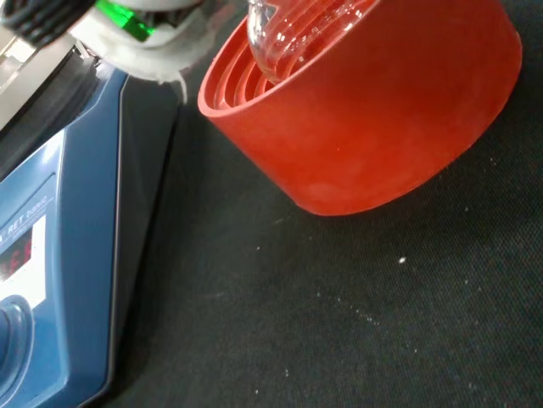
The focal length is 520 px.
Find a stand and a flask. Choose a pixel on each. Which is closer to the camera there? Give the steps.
Stand: at (382, 111), depth ≈ 13.6 cm
Flask: at (293, 29), depth ≈ 16.0 cm
Depths: 13.6 < 16.0
Closer to the camera: stand
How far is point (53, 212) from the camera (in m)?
0.206
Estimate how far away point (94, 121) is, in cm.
25.8
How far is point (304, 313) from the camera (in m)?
0.149
